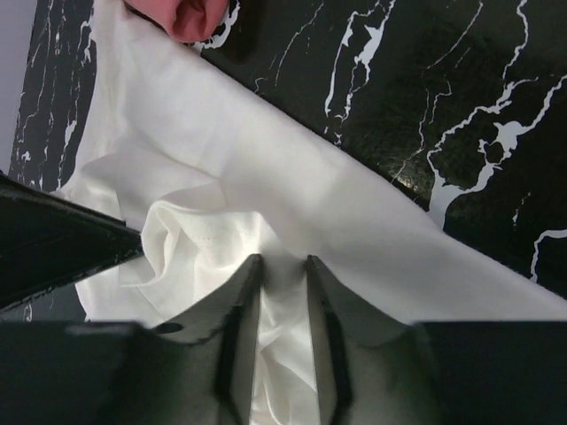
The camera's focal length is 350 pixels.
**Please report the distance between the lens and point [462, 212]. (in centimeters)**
12.9 centimeters

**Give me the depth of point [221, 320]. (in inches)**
3.1 inches

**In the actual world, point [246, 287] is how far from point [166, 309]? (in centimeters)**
13.0 centimeters

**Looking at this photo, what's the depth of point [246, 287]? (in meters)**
0.104 meters

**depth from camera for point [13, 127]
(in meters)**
0.376 meters

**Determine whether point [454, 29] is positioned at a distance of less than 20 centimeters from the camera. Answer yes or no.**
Yes

